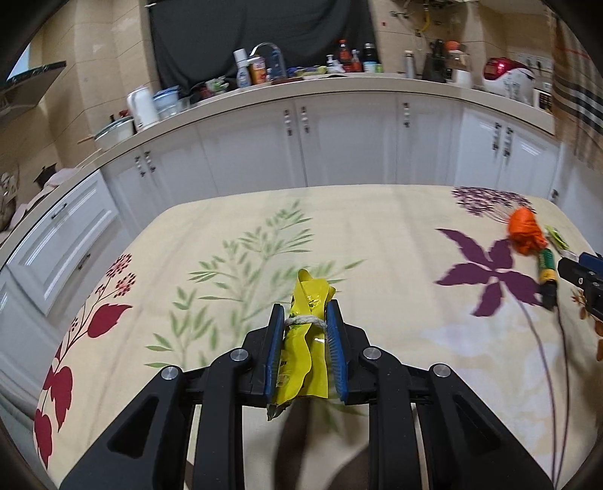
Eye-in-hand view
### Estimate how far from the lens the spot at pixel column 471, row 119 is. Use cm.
69.7 cm

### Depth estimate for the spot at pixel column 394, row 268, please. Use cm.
19.6 cm

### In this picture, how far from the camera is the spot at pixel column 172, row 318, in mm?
183 mm

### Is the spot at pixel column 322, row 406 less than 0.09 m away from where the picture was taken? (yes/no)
no

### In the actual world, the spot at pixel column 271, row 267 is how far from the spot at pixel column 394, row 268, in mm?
114 mm

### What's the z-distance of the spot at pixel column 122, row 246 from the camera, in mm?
1104 mm

